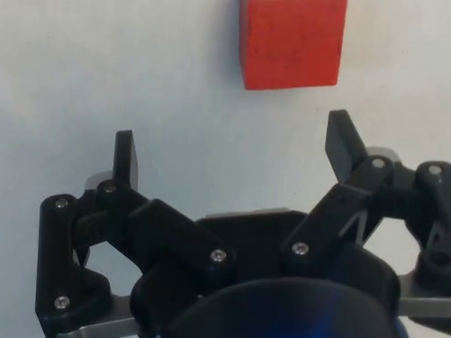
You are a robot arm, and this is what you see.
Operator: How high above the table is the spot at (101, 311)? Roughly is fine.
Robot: ~0.23 m
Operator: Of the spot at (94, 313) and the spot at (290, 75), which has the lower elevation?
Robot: the spot at (290, 75)
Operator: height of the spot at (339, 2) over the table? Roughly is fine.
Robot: ~0.05 m
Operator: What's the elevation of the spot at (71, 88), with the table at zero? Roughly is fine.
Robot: ~0.00 m
